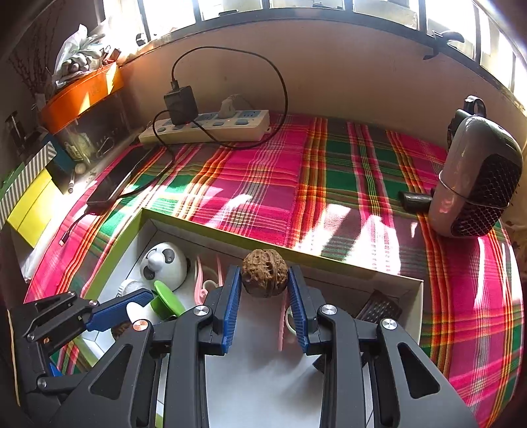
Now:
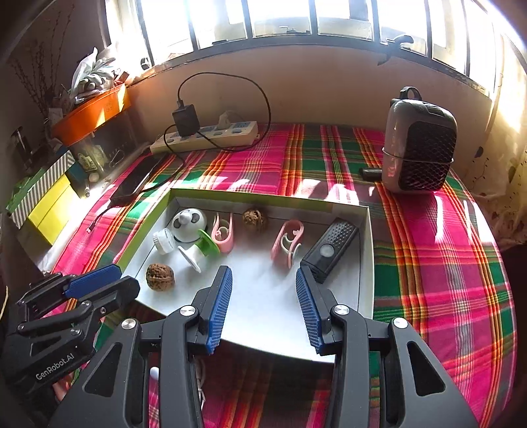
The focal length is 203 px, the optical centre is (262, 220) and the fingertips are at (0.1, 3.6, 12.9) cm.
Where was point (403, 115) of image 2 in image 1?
[478, 141]
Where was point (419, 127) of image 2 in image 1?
[494, 162]
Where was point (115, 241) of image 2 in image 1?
[86, 263]
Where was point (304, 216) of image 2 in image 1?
[328, 276]
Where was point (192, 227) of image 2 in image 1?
[167, 270]
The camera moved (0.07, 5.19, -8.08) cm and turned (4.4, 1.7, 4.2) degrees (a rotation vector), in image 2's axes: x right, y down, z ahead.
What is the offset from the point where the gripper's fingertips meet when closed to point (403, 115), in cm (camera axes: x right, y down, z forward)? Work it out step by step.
In image 1: (478, 141)
Lens distortion: too large to triangulate
Estimated depth ~ 16.6 cm
Right of the camera ~ 16.2 cm
Down from the camera ~ -12.0 cm
From the fingertips = (right, down, depth) - fingertips = (16.2, -12.0, 16.6) - (0.1, 3.6, 12.9) = (16.1, -15.6, 3.7) cm
Is that point where the fingertips would close? no
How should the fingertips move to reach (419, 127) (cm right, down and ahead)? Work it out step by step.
In image 1: (494, 162)
Lens distortion: too large to triangulate
Estimated depth ~ 16.1 cm
Right of the camera ~ 18.1 cm
Down from the camera ~ -10.7 cm
From the fingertips = (right, down, depth) - fingertips = (18.1, -10.7, 16.1) - (0.1, 3.6, 12.9) = (18.0, -14.3, 3.2) cm
Is that point where the fingertips would close? no
